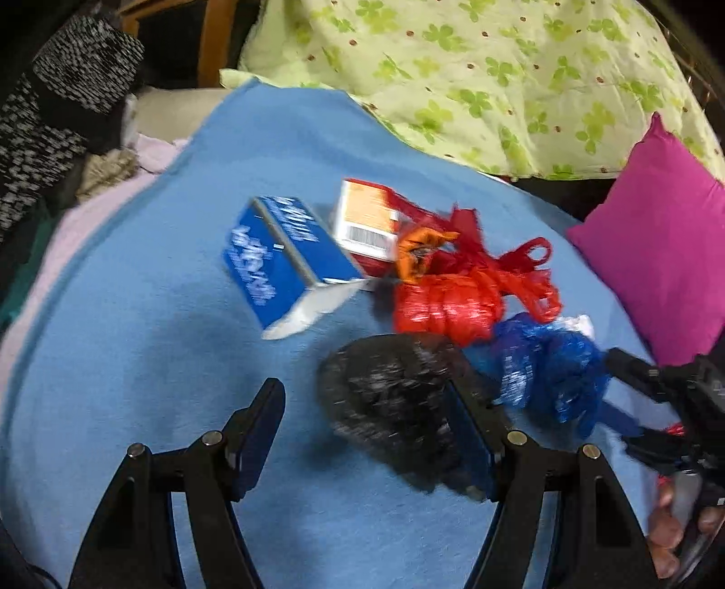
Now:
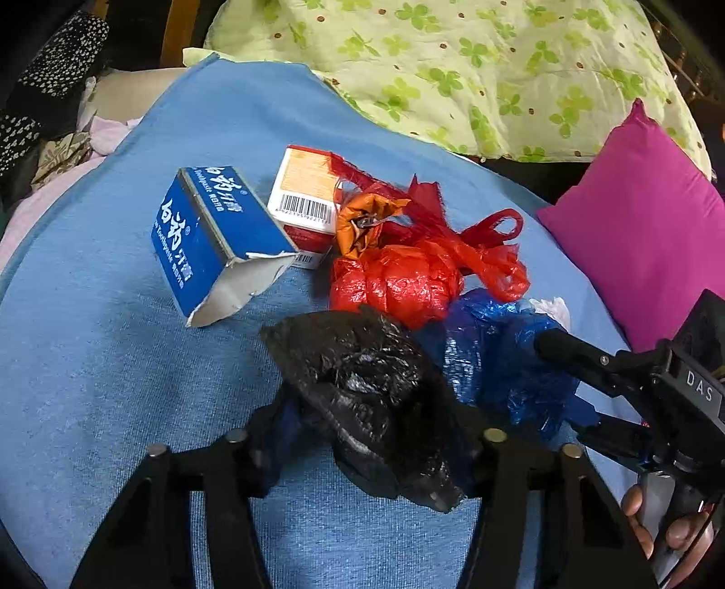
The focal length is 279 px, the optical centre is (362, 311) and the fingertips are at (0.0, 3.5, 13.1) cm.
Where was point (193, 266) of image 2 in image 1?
[277, 287]
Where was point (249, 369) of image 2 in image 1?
[316, 379]
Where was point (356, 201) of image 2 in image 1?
[414, 235]
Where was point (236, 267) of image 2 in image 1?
[317, 290]
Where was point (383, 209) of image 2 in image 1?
[437, 241]
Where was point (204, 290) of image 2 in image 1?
[284, 308]
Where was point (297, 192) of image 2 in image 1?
[359, 224]
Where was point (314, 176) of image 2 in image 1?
[372, 208]
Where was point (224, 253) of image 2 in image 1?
[308, 278]
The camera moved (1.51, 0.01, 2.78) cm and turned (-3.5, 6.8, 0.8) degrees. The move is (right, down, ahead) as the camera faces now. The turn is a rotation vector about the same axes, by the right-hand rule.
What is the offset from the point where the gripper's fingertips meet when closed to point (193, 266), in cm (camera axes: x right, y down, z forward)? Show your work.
Same point in image 1: (277, 287)
Lens distortion: too large to triangulate
Depth ~ 12.1 cm
Right of the camera ~ -8.5 cm
Down from the camera ~ -2.3 cm
From the fingertips = (right, down, depth) - fingertips = (-8.5, -2.3, 12.1) - (0.0, 3.5, 13.1) = (-8.5, -5.8, -1.0) cm
Between the fingers? no
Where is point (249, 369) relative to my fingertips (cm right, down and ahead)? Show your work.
Same point in image 1: (316, 379)
Lens distortion: too large to triangulate
Depth ~ 13.8 cm
Right of the camera ~ -6.0 cm
Down from the camera ~ 3.1 cm
From the fingertips = (right, down, depth) - fingertips = (-6.0, 3.1, 13.8) - (0.0, 3.5, 13.1) = (-6.0, -0.4, 0.7) cm
Between the fingers? no
